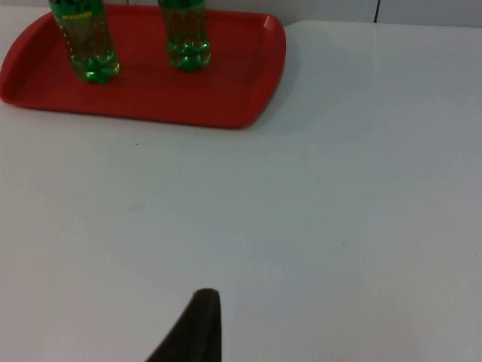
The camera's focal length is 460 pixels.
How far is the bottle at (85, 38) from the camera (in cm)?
57.2
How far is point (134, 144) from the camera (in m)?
0.56
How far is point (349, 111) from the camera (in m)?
0.59
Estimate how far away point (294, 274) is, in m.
0.44
